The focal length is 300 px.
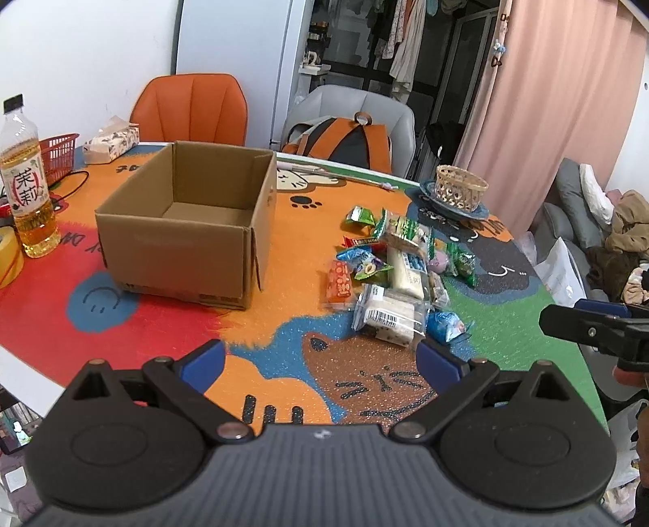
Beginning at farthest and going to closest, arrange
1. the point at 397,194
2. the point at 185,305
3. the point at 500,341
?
1. the point at 397,194
2. the point at 500,341
3. the point at 185,305

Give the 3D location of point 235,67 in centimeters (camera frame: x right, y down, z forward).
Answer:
(-35.6, -83.5, 100.4)

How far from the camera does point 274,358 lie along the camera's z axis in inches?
10.20

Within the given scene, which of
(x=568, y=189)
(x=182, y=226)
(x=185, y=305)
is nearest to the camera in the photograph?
(x=182, y=226)

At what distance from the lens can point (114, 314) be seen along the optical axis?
0.25 meters

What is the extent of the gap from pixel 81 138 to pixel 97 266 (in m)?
0.71

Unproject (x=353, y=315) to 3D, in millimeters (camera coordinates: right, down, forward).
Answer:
(34, 47, 317)

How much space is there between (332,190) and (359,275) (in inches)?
10.12

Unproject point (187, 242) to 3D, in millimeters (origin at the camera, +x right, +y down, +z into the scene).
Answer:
(-112, -24, 233)

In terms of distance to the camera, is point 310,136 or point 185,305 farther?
point 310,136

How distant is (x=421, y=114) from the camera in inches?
116.52

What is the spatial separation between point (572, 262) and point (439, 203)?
1.32m

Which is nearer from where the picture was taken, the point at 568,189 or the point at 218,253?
the point at 218,253

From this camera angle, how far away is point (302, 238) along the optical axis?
413mm

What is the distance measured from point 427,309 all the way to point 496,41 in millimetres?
1729

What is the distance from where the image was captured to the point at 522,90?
1.25 meters

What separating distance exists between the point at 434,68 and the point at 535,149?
181.6cm

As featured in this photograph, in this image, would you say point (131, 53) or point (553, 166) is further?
point (553, 166)

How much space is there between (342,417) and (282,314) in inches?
4.75

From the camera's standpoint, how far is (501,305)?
0.38 m

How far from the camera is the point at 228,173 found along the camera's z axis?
1.296 ft

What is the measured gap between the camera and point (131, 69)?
745mm

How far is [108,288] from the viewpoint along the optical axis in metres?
0.28
